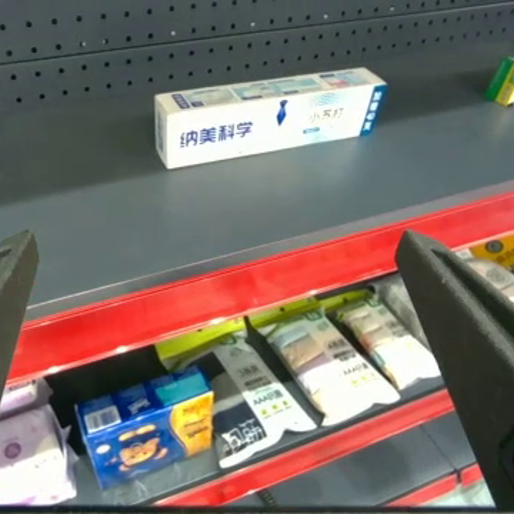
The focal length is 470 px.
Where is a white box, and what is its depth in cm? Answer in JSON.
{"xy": [271, 117], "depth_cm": 43.0}
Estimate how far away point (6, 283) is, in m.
0.106
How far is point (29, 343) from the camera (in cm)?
30.6
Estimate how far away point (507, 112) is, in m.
0.530
